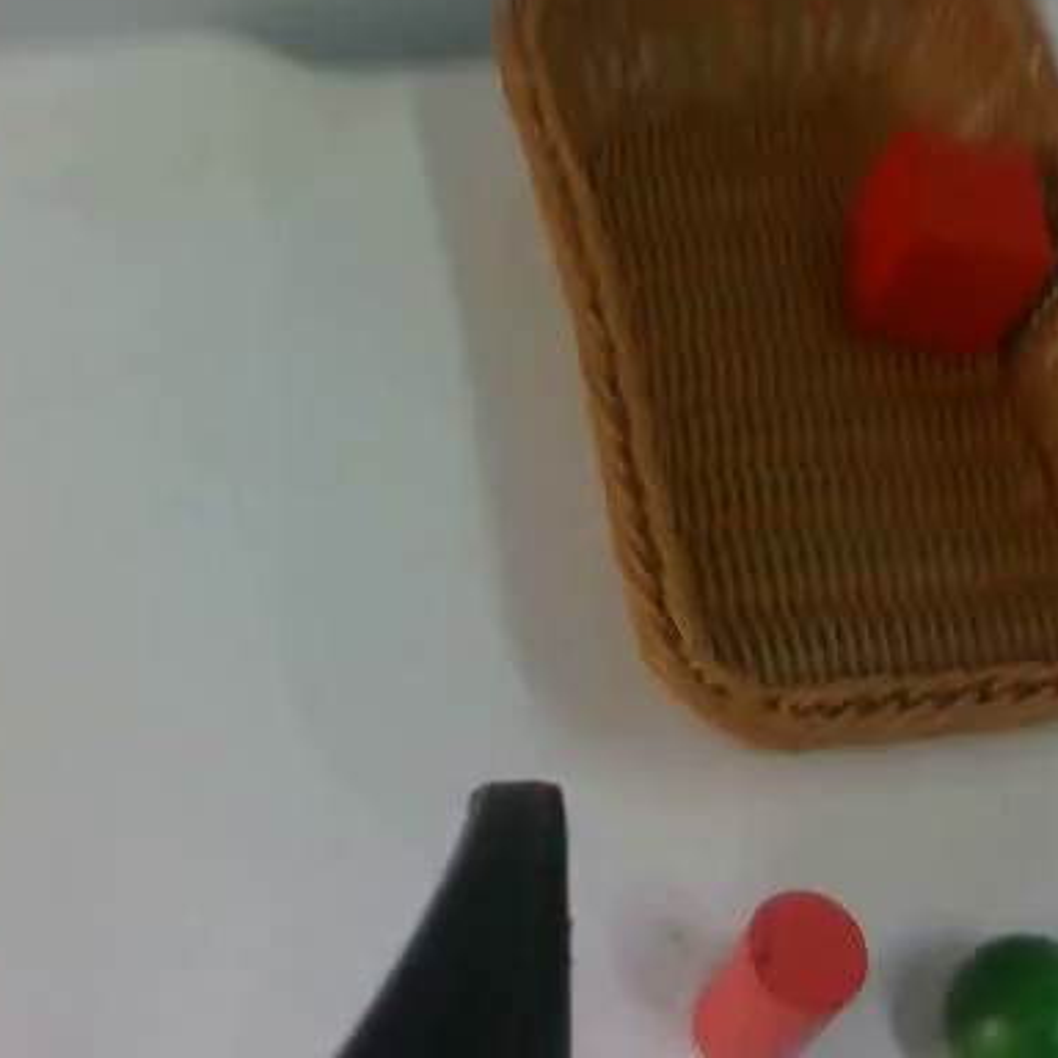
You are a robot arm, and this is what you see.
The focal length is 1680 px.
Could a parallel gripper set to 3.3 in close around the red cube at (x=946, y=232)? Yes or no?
Yes
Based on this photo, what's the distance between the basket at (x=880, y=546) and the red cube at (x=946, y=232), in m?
~0.104 m
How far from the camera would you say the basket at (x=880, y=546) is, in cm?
I'd estimate 53.6 cm.
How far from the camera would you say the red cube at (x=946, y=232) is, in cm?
That's 54.5 cm.
